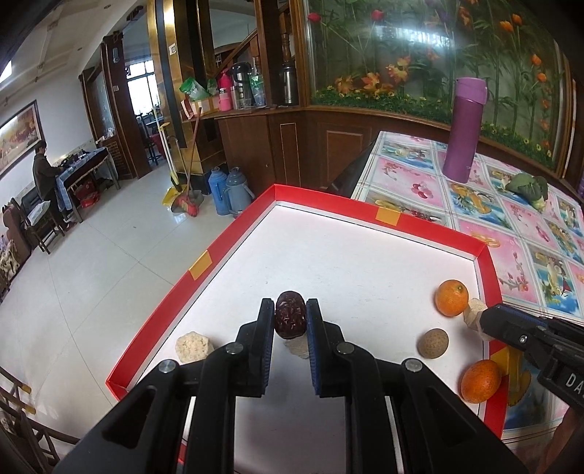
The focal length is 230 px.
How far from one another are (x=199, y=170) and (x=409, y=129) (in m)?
1.712

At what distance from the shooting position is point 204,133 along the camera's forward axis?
66.43 inches

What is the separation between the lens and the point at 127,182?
2.766 meters

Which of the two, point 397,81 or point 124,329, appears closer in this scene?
point 397,81

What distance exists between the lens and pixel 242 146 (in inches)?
56.10

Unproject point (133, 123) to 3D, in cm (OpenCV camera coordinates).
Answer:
(-234.4, -186.3, 239.6)

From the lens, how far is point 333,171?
4.705ft

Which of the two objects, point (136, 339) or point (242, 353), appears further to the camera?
point (136, 339)

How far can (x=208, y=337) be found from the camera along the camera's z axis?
0.152 m

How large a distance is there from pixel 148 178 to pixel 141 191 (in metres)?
0.487

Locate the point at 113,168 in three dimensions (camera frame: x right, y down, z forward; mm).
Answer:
(-2723, -1211, 2538)

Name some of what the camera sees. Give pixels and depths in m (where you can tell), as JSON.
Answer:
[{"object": "brown round longan", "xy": [433, 342], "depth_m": 0.123}, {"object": "purple flask", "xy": [464, 130], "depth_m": 0.283}, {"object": "green leafy vegetable", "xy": [529, 185]}, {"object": "dark red wrinkled date", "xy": [290, 321], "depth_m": 0.112}, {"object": "person", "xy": [43, 171]}, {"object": "red-rimmed tray", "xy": [234, 237], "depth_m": 0.212}]

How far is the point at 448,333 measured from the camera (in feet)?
0.464

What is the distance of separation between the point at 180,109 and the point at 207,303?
6.380 feet

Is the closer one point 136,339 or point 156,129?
point 136,339

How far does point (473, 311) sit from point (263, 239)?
0.214 m

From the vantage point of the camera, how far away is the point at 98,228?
1.863m

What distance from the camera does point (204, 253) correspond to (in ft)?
0.585
